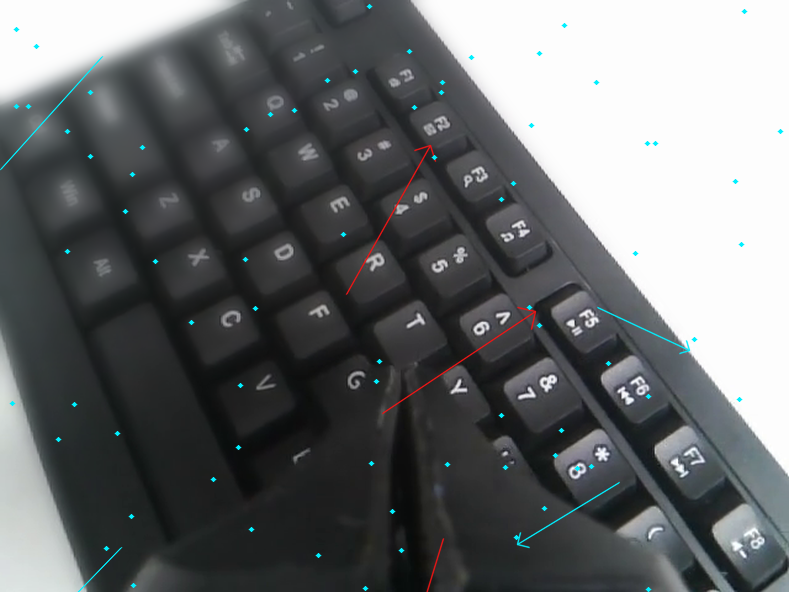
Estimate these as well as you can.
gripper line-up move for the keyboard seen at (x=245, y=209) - 1.6 inches to the left, 1.3 inches up
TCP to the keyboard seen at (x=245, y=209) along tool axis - 2.1 inches
